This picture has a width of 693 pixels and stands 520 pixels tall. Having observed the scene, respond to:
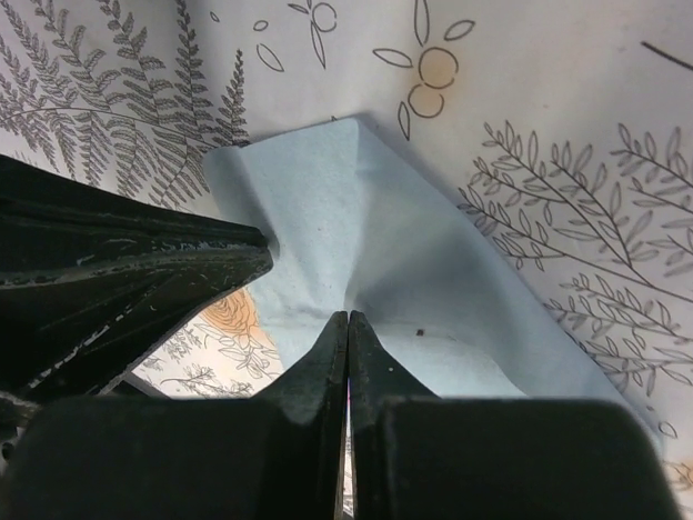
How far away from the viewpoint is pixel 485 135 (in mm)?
104

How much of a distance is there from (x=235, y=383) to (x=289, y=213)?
0.118 meters

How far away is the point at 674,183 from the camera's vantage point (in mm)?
90

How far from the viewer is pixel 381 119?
115 millimetres

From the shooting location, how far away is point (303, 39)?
0.373ft

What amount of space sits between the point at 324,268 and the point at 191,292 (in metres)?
0.044

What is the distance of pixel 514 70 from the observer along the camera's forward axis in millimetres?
94

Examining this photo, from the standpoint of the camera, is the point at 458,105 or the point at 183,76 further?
the point at 183,76

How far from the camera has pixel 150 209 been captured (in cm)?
12.6

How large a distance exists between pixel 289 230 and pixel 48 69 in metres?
0.118

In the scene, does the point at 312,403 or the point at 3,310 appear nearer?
the point at 312,403

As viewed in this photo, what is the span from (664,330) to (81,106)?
8.24 inches

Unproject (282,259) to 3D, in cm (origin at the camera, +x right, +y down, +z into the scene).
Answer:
(-2.3, 0.0, 15.7)

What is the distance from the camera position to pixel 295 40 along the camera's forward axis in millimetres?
115

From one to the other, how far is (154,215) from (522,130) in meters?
0.101

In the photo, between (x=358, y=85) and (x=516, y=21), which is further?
(x=358, y=85)

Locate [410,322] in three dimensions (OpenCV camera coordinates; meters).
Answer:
(0.021, 0.021, 0.142)

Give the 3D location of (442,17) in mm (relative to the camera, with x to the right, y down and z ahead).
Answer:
(21, -53, 96)

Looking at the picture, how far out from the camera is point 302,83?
0.120m

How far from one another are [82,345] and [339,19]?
11.3 cm

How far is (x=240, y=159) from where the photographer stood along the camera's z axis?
0.144 m

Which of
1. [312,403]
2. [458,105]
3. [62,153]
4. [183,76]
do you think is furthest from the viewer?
[62,153]

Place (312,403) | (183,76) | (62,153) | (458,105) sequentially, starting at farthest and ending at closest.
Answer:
(62,153) → (183,76) → (458,105) → (312,403)
